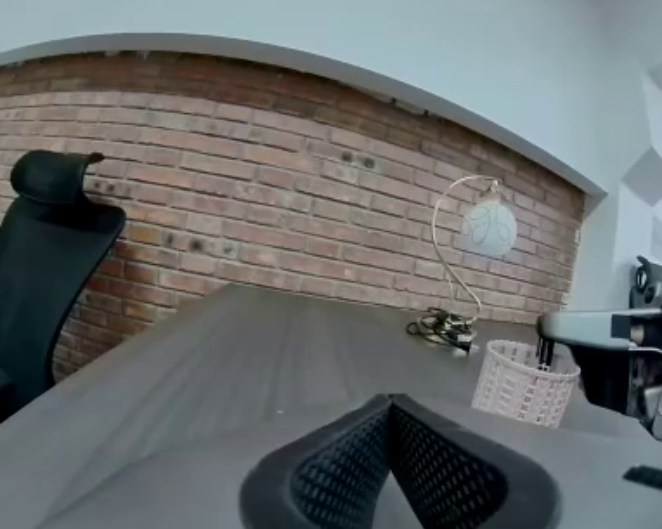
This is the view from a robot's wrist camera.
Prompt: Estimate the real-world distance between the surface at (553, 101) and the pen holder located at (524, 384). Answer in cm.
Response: 116.4 cm

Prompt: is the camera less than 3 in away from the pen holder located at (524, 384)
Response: no

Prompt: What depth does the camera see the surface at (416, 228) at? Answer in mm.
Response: 822 mm

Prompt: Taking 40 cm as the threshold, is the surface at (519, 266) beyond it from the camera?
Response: yes

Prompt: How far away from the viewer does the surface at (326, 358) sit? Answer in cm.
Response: 38.7 cm

